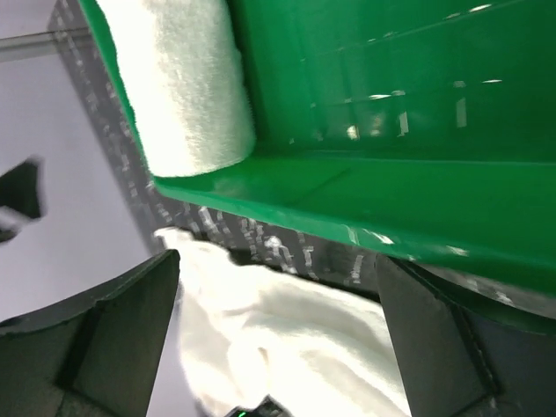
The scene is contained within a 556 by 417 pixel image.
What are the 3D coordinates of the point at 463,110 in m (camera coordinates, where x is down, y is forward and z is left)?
(-0.041, 0.143, -0.078)

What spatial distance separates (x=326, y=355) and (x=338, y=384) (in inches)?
0.90

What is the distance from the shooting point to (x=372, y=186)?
0.16 metres

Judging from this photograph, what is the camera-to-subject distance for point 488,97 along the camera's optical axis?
134 mm

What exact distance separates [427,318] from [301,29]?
160mm

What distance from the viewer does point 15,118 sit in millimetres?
629

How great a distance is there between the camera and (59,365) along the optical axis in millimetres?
69

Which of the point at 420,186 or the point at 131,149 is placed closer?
the point at 420,186

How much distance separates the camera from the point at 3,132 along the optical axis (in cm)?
62.2

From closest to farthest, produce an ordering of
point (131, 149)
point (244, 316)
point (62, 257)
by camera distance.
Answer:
point (244, 316) < point (131, 149) < point (62, 257)

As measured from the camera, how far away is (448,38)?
13.6 centimetres

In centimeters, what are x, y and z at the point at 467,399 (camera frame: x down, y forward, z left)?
(4.4, 7.7, -4.3)

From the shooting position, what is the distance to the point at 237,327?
0.48m

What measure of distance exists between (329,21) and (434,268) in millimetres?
130

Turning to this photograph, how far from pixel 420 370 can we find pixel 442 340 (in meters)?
0.02

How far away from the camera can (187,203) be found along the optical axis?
444 mm

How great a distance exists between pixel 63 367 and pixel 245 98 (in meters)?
0.21

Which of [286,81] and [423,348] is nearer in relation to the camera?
[423,348]

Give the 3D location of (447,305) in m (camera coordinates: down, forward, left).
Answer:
(0.024, 0.086, -0.043)

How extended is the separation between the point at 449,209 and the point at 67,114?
2.464 ft

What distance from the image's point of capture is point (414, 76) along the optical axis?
0.15 meters

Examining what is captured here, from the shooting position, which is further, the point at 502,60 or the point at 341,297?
the point at 341,297

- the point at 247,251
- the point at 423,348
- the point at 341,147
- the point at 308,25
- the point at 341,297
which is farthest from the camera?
the point at 247,251
